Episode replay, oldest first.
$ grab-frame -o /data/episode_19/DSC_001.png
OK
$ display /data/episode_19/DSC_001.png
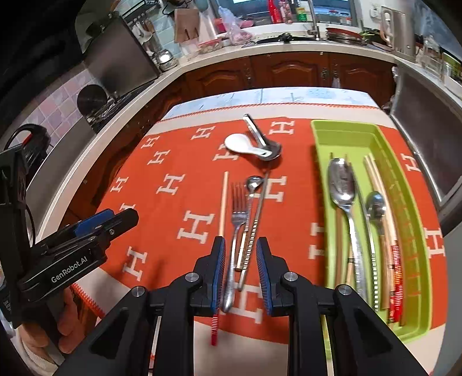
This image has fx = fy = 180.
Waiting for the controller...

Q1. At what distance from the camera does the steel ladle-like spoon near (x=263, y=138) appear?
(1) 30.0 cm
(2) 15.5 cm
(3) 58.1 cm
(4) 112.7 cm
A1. 1

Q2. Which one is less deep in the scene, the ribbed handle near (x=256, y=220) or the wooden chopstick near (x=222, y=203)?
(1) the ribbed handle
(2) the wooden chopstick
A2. 1

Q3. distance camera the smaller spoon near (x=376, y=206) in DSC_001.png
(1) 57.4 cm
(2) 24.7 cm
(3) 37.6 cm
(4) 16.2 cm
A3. 4

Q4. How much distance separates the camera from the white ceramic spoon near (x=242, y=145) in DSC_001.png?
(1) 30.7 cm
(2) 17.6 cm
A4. 1

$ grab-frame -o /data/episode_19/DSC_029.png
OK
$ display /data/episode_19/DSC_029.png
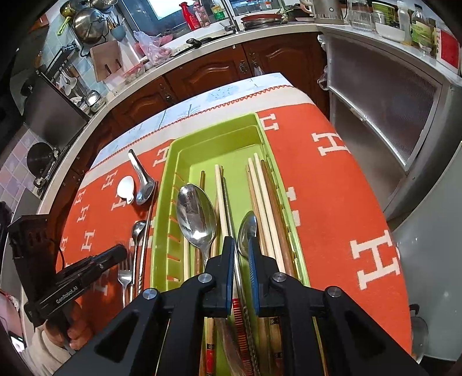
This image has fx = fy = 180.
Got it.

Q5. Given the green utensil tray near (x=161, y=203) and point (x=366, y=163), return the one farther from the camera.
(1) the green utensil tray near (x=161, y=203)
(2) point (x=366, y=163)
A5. 2

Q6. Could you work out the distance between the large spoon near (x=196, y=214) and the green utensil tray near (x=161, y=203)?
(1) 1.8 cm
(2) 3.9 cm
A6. 2

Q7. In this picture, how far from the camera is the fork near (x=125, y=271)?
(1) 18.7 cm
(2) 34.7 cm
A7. 1

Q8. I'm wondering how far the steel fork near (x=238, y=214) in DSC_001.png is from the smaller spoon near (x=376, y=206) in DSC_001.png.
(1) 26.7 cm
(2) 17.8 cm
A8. 2

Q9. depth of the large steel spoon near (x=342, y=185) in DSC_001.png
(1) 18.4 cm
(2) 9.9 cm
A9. 1

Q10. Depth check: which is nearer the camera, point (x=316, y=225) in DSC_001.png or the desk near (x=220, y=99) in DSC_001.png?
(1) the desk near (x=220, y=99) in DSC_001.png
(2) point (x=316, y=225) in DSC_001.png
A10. 2

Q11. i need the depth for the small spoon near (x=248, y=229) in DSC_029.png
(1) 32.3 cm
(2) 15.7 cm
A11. 2

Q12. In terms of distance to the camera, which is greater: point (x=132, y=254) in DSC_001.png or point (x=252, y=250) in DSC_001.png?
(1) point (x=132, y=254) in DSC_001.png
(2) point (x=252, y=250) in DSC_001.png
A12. 1

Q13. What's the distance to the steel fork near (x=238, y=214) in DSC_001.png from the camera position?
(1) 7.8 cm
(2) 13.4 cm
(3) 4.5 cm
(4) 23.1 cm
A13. 4

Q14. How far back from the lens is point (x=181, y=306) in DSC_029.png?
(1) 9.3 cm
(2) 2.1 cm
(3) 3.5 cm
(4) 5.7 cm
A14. 4

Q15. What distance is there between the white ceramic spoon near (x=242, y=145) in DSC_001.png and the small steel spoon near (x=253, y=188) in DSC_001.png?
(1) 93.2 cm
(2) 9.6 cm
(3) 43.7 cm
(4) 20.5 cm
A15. 2

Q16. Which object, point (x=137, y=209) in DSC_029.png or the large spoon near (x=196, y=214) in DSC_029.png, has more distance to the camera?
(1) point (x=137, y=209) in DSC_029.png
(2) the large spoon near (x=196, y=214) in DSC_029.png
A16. 1

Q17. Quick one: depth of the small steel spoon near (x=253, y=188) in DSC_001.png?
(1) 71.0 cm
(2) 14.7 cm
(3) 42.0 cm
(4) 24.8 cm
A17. 4

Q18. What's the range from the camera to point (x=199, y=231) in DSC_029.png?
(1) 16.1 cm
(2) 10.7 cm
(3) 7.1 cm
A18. 1

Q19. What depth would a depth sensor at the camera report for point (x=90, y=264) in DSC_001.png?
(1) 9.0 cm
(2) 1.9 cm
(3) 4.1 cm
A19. 1

